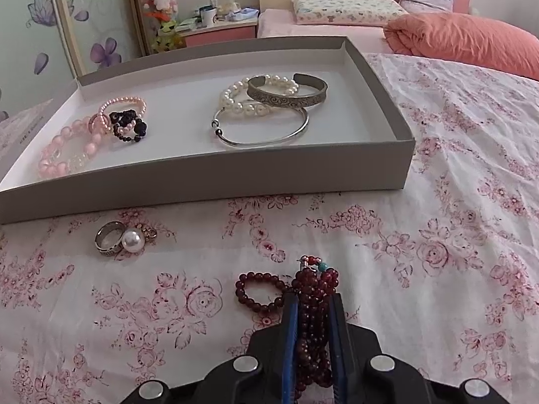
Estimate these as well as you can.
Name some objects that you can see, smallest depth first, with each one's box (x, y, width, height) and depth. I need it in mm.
- silver ring: [94, 221, 32, 35]; 152 mm
- pink bead bracelet: [38, 115, 68, 64]; 199 mm
- black bead bracelet: [109, 109, 38, 34]; 213 mm
- silver bangle: [247, 73, 81, 35]; 220 mm
- white pearl bracelet: [220, 74, 79, 42]; 242 mm

